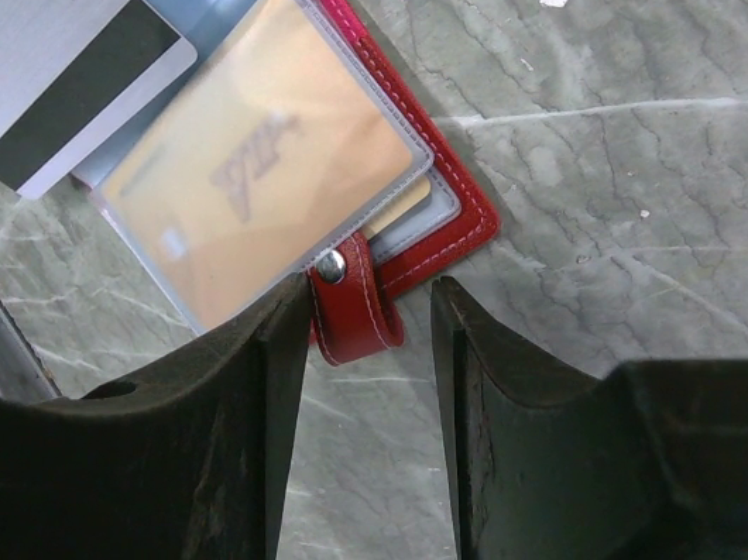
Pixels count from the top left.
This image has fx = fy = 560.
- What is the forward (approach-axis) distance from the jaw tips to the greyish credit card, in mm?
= 36
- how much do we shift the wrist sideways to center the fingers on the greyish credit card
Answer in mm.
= left by 79
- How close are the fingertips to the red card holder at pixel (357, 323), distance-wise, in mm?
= 13
